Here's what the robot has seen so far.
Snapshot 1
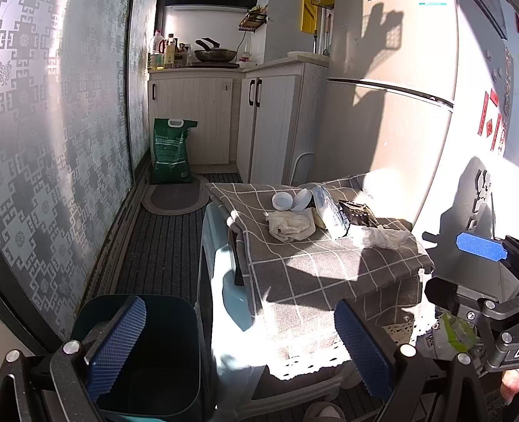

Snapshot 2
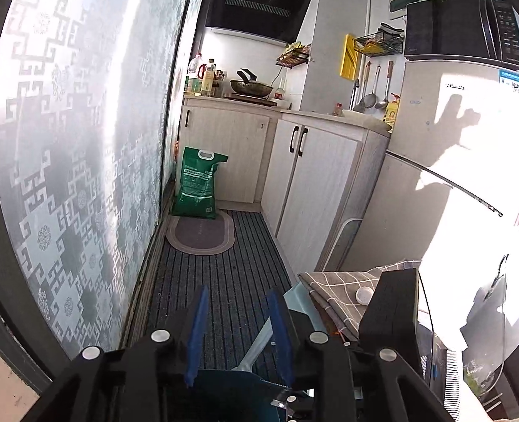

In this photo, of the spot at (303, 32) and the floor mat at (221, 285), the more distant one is the spot at (303, 32).
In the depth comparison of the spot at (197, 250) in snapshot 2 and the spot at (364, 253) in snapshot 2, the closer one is the spot at (364, 253) in snapshot 2.
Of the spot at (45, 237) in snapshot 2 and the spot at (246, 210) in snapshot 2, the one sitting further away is the spot at (246, 210) in snapshot 2.
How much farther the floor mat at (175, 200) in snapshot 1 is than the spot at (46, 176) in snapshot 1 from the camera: 35.1 inches.
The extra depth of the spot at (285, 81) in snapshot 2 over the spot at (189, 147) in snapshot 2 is 12.7 inches.
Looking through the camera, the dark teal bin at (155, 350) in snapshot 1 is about 17.4 inches away.
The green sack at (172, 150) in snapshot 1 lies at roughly 52.9 inches from the camera.
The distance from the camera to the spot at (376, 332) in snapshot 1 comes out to 3.0 inches.
